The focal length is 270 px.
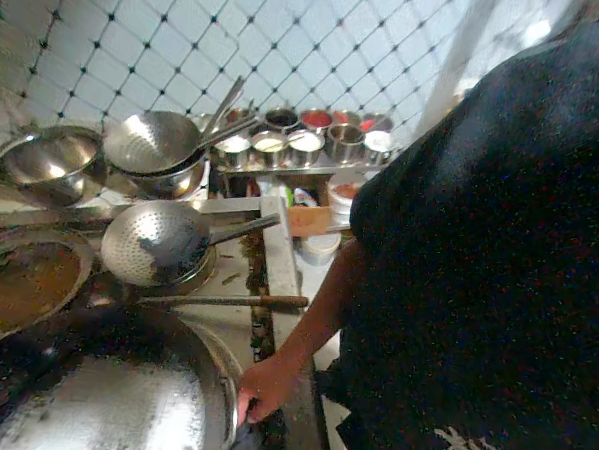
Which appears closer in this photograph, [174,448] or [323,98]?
[174,448]

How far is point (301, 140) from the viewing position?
99.0 cm

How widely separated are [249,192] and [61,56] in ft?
2.497

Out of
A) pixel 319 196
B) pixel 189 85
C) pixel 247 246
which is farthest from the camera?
pixel 319 196

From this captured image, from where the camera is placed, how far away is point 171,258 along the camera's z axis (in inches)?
29.81

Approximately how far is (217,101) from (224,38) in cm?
26.0

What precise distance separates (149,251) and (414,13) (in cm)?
112.2

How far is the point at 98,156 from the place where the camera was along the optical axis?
2.568 feet

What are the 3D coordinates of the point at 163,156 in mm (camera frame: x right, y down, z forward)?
(-438, -222, 877)

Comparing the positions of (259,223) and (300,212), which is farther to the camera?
(300,212)

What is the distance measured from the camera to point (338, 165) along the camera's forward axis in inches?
40.56

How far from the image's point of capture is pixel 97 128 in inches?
41.66

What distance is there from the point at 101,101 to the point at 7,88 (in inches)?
10.03

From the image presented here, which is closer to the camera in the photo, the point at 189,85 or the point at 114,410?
the point at 114,410

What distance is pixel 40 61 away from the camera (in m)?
0.896

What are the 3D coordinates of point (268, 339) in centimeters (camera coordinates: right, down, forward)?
(-7.3, 26.9, 64.1)

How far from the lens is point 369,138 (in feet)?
3.435

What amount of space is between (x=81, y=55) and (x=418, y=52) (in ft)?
3.881

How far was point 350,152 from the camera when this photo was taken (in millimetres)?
1008

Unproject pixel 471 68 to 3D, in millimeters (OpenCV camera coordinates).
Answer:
(624, -567, 989)

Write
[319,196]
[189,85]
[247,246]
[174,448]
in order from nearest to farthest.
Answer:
[174,448] < [247,246] < [189,85] < [319,196]

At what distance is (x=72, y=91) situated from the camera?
984mm

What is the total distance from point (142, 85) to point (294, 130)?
0.566 m
